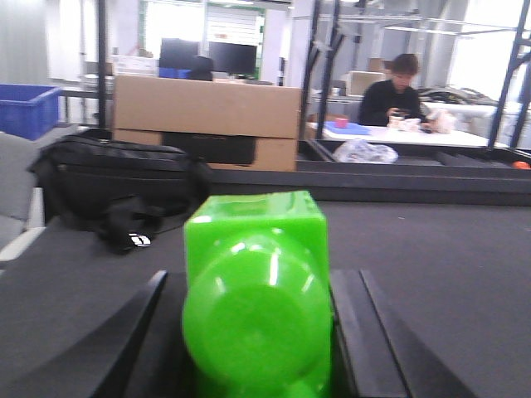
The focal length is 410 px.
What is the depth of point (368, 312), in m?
0.091
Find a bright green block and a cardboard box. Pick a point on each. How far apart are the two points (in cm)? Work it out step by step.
Bright green block: at (257, 317), depth ≈ 7.7 cm
Cardboard box: at (155, 109), depth ≈ 95.8 cm
Gap in the image plane ≈ 30.0 cm
Depth gap = 95.8 - 7.7 = 88.1 cm
Total distance = sqrt(gap in the image plane^2 + depth gap^2) = sqrt(30.0^2 + 88.1^2) = 93.1 cm
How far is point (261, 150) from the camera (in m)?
1.013
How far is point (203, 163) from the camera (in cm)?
88.6
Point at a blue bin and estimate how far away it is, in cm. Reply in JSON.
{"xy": [28, 107], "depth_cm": 143.9}
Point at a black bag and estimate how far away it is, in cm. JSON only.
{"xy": [113, 188], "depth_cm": 81.8}
